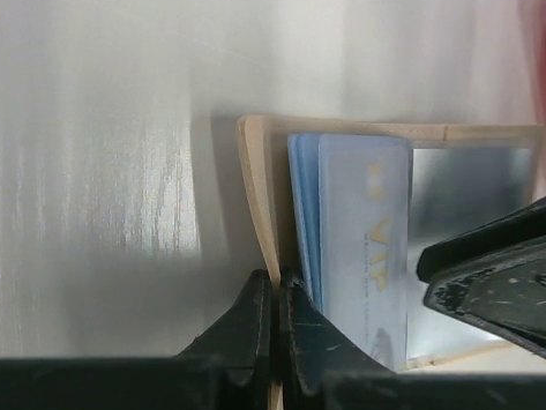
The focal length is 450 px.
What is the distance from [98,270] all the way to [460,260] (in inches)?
4.68

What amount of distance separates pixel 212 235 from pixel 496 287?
9.1cm

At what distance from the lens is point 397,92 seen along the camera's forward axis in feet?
0.604

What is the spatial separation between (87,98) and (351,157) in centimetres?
7.6

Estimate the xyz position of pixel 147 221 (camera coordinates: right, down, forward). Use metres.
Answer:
(-0.035, 0.005, 0.127)

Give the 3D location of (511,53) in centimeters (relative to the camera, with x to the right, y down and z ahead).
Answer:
(12.3, -7.8, 23.3)

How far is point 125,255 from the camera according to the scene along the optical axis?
124mm

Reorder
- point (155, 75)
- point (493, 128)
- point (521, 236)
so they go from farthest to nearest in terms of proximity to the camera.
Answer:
point (493, 128) → point (521, 236) → point (155, 75)

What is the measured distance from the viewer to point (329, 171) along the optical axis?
0.133 metres

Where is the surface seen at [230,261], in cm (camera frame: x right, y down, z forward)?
(-1.4, 1.8, 14.4)

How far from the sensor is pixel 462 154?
18.7 cm

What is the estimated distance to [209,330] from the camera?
92 mm

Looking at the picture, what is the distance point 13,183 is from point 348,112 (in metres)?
0.113

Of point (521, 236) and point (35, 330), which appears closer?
point (35, 330)

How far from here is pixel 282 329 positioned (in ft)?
0.307

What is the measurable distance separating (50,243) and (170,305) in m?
0.038

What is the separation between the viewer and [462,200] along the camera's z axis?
7.43 inches

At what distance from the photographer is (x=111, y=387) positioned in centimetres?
3.2

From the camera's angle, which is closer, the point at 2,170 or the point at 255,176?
the point at 2,170

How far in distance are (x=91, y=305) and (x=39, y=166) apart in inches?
1.51

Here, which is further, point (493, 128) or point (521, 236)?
point (493, 128)

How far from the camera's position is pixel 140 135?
0.124m

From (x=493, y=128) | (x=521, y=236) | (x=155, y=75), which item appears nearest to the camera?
(x=155, y=75)
